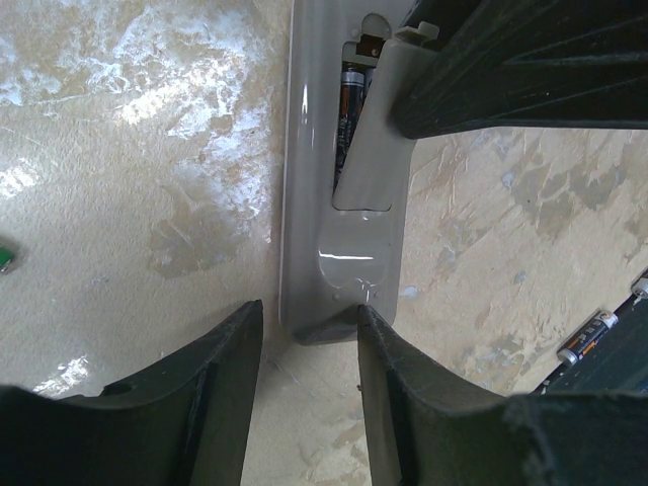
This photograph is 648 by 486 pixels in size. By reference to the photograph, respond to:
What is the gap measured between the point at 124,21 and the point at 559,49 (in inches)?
4.96

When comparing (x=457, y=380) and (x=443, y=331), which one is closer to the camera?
(x=457, y=380)

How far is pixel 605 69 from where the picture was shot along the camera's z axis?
0.288 ft

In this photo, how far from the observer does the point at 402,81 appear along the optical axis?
118 millimetres

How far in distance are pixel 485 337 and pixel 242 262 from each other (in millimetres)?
136

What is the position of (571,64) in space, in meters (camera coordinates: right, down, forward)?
(0.055, -0.042, 0.089)

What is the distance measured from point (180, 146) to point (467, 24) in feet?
0.320

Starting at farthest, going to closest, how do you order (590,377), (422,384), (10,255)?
(590,377) → (10,255) → (422,384)

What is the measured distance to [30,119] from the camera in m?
0.120

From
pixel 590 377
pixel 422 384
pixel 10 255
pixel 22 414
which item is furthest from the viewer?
pixel 590 377

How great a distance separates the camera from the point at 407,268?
0.598 feet

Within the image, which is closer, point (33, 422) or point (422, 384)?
point (33, 422)

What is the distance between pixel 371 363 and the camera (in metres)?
0.102

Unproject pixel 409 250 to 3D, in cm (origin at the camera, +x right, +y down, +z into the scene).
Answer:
(3.6, 0.2, 18.1)

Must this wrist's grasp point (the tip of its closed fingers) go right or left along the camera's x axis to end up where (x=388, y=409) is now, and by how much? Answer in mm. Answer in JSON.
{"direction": "right", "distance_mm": 19}

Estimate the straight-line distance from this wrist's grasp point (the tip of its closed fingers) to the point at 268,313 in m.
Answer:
0.021

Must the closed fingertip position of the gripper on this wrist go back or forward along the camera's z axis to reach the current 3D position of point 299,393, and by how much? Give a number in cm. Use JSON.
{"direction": "forward", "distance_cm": 2.4}

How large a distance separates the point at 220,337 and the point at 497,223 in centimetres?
15.1

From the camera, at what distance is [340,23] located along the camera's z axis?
13.0cm

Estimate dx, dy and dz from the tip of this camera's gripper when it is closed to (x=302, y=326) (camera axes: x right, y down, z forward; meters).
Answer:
(-0.002, 0.006, 0.000)

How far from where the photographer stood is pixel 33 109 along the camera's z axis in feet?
0.394

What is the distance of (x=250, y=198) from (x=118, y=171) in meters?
0.045

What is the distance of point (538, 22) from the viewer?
0.264ft

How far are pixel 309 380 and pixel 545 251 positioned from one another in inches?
5.68

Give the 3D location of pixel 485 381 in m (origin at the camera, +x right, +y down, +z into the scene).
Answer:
(0.085, 0.074, 0.214)

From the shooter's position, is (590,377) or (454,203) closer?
(454,203)

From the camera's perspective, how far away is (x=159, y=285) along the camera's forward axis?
0.469 ft
